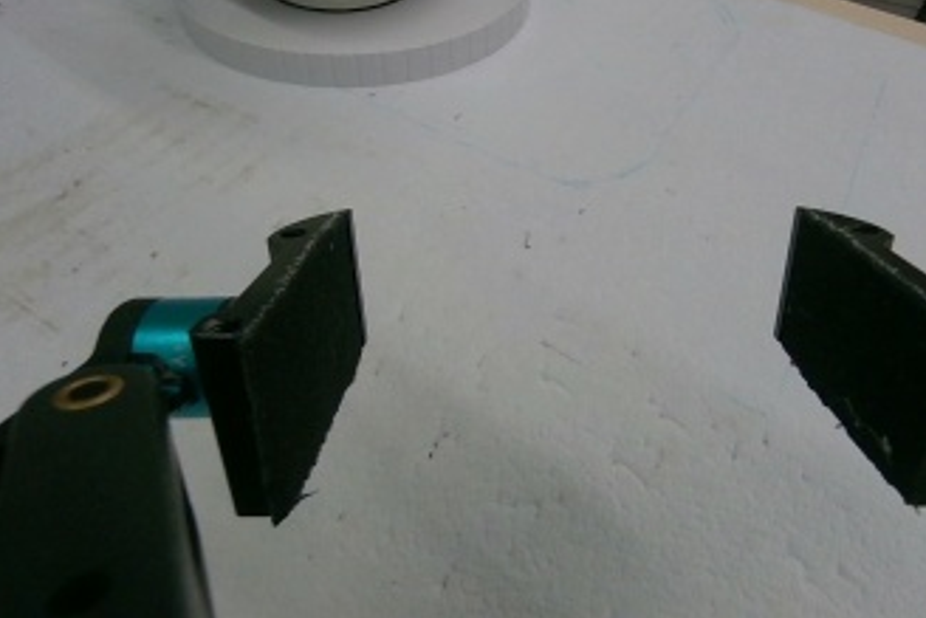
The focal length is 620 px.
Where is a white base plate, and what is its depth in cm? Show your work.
Position in the image: (416, 38)
Endpoints: (185, 17), (524, 14)
Span in pixels = sqrt((524 - 185)^2 + (17 - 14)^2) = 339 px
Real span ≈ 14.7 cm
Distance = focal length * real span / span in pixels = 620 * 14.7 / 339 = 26.9 cm
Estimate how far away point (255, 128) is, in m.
0.232
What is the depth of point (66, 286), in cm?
18.0
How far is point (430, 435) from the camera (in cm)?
15.6
